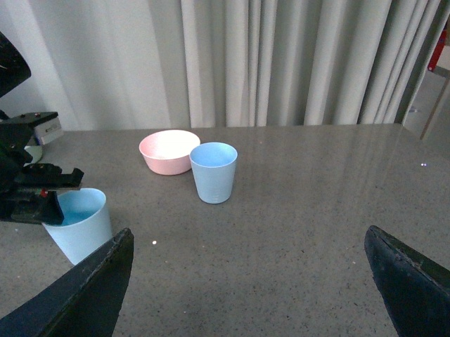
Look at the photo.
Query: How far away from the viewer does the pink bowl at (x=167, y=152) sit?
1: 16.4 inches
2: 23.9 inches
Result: 2
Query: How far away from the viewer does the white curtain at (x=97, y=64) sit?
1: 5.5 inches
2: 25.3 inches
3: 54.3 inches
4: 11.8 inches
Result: 2
